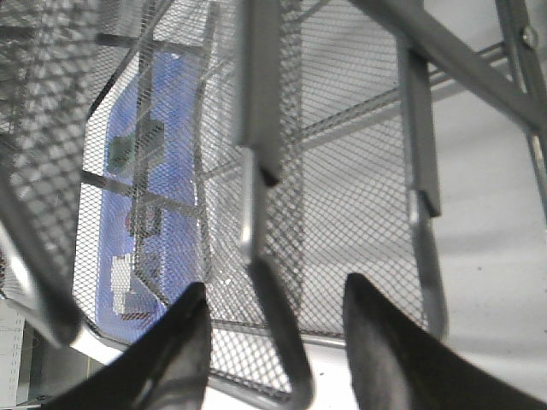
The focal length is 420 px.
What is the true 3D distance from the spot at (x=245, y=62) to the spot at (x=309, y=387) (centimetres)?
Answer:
7.9
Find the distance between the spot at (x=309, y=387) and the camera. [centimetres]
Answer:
10.4
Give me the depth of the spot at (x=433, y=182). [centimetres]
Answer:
12.6
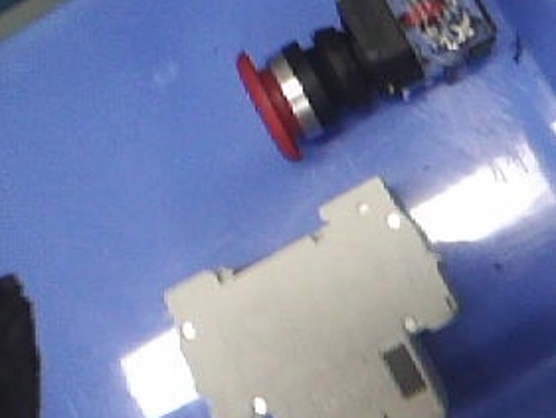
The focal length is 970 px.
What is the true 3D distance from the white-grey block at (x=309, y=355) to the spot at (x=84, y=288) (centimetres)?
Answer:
9.2
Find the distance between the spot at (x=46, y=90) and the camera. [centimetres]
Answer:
33.8
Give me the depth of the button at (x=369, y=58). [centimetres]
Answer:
28.6
